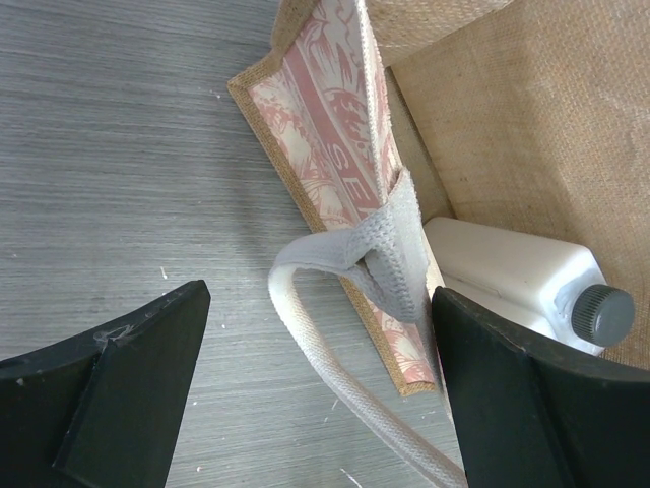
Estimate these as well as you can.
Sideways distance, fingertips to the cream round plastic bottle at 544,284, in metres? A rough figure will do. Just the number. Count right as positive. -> 0.13
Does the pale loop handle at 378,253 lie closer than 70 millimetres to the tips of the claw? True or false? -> true
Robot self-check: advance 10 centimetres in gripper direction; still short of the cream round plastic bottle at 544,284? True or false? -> false
